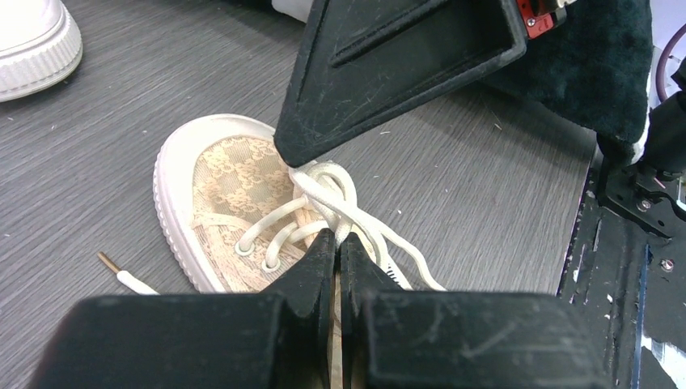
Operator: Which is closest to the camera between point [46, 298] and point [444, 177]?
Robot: point [46, 298]
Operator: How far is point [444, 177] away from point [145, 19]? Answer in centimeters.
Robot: approx. 28.9 centimetres
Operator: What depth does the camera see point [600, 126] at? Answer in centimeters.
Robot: approx. 28.3 centimetres
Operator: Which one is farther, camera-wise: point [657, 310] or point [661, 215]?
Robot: point [661, 215]
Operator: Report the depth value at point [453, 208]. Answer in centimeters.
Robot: approx. 27.2 centimetres
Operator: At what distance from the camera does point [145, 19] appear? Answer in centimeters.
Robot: approx. 29.9 centimetres
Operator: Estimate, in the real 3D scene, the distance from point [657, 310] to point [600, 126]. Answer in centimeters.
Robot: approx. 14.9 centimetres
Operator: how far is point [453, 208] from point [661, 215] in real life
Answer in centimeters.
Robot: approx. 20.9 centimetres
